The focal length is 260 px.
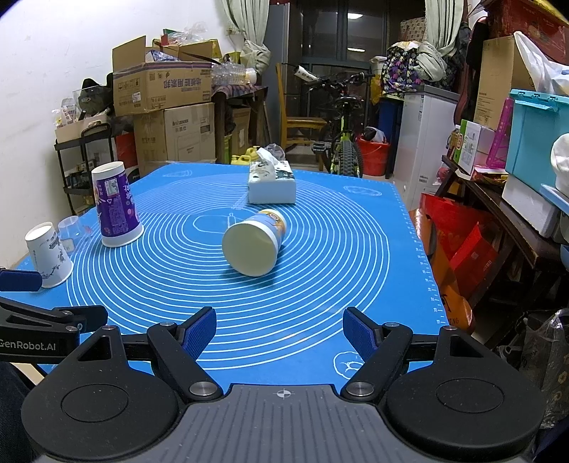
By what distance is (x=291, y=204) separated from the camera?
50.5 cm

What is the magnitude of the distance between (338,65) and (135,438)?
11.304 feet

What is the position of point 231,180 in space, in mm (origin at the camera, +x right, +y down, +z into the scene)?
(-121, -167, 615)

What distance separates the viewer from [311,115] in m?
2.991

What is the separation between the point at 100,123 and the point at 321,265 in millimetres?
1246

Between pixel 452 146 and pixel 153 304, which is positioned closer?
pixel 153 304

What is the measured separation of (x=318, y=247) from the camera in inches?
15.10

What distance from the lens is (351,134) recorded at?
1.185 m

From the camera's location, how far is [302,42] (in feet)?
8.096

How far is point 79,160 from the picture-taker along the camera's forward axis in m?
1.104

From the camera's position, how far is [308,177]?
651mm

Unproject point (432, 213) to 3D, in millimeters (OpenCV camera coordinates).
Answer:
(635, -156, 996)

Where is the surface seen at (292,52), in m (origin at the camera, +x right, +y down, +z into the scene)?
(0.102, -2.022, 2.184)

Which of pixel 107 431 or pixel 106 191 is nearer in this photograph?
pixel 107 431

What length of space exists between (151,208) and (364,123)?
8.379ft

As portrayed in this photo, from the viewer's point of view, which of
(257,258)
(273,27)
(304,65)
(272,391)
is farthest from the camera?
(304,65)

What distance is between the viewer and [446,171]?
45.86 inches

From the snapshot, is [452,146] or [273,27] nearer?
[452,146]

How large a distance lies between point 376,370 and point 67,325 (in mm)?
143

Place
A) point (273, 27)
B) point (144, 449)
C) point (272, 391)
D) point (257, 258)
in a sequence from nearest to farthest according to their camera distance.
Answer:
point (144, 449)
point (272, 391)
point (257, 258)
point (273, 27)

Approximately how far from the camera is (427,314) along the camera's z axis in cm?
27.2

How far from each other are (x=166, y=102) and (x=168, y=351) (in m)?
1.234

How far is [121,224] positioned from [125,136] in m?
1.056
